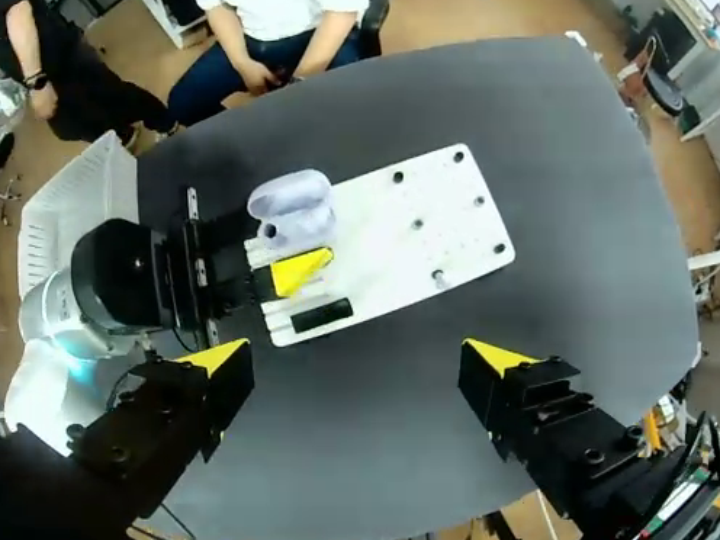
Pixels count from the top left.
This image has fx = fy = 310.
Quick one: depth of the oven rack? I don't see the oven rack anywhere in the frame.
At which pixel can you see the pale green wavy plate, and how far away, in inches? I can't see the pale green wavy plate here.
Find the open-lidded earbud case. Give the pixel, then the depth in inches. (292, 203), 6.6 inches
